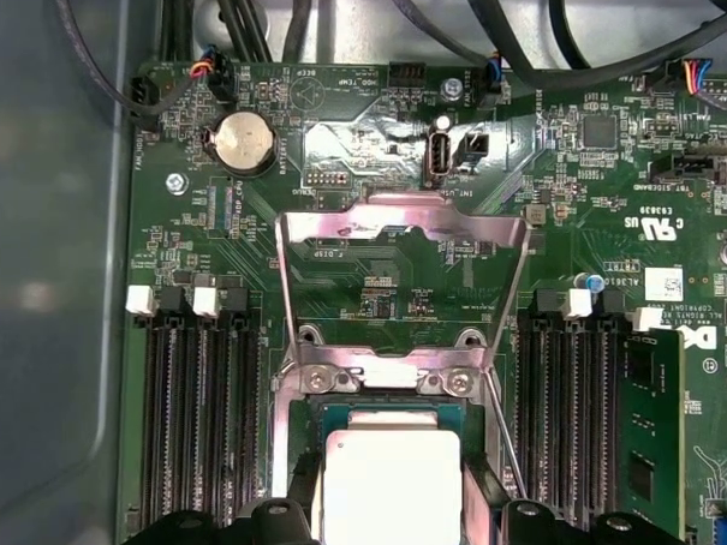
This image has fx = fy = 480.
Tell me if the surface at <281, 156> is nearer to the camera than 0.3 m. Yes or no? yes
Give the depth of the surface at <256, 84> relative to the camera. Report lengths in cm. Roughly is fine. 17 cm
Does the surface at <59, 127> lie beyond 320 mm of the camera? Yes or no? no
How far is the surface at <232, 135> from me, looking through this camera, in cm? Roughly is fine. 16 cm
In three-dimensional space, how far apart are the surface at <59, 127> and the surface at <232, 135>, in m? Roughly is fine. 0.05 m
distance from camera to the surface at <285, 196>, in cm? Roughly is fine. 16 cm
